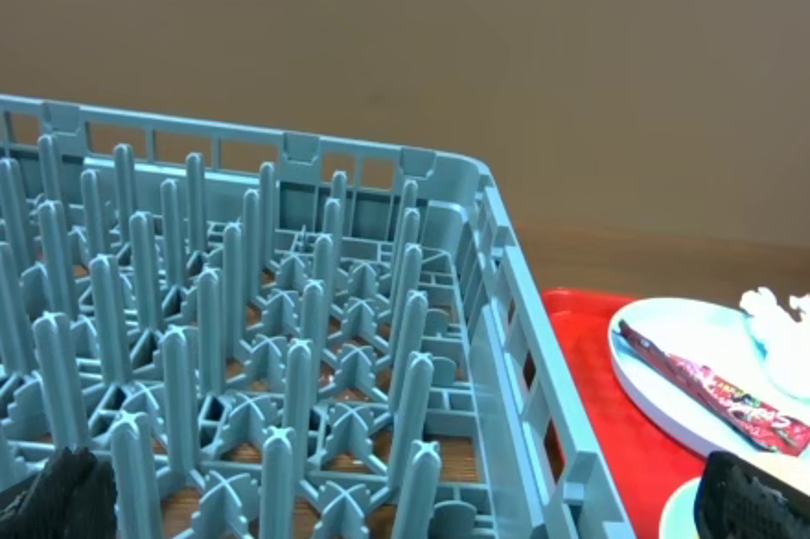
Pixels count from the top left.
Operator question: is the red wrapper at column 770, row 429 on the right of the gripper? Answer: Yep.
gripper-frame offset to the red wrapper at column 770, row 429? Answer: Right: 22.9 centimeters, down: 17.9 centimeters, forward: 22.1 centimeters.
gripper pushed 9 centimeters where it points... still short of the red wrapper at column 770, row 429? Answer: Yep.
